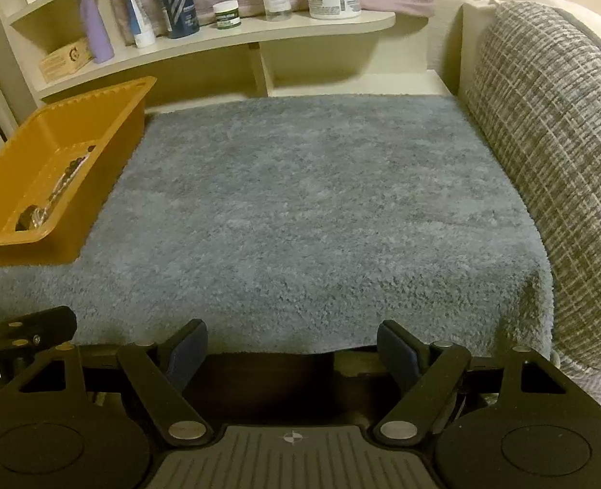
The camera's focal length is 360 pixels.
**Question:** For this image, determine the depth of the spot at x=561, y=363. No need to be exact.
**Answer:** 23 cm

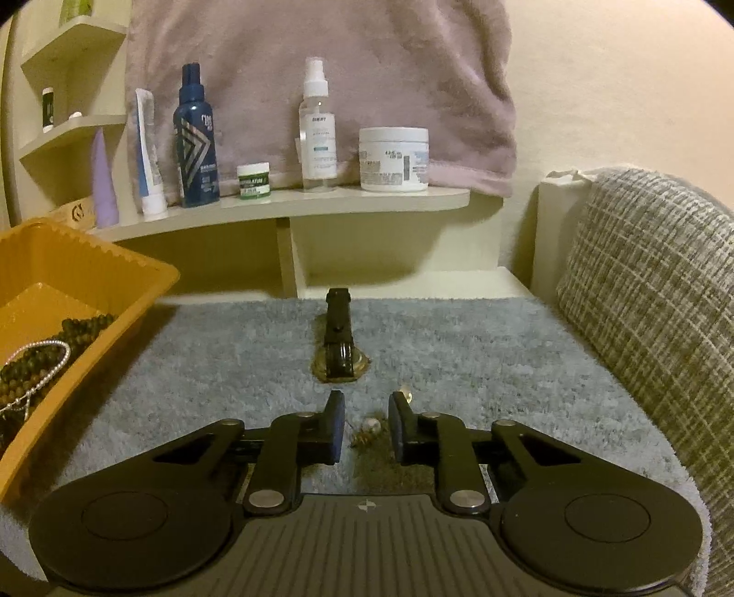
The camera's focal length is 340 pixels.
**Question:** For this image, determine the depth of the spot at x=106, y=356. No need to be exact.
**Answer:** 21 cm

